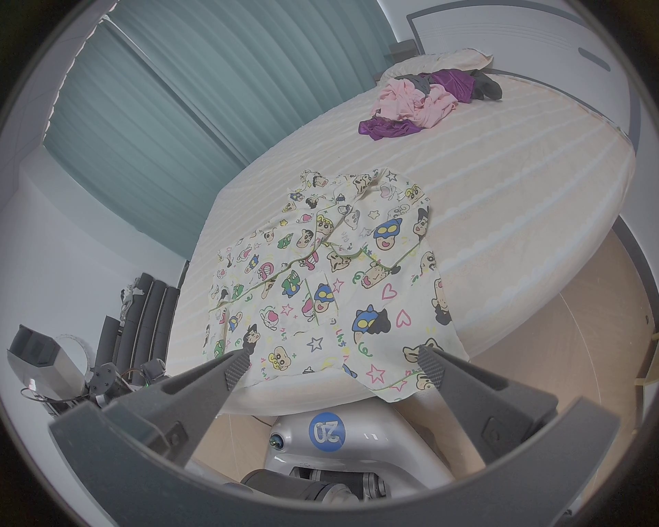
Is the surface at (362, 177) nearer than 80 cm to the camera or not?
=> Yes
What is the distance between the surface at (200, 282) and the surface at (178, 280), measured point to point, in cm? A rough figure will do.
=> About 194 cm
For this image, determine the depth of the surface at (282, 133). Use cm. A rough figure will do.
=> About 133 cm
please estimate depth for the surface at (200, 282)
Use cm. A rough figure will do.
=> About 61 cm
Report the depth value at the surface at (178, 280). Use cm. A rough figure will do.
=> About 189 cm
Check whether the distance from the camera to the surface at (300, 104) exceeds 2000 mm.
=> No
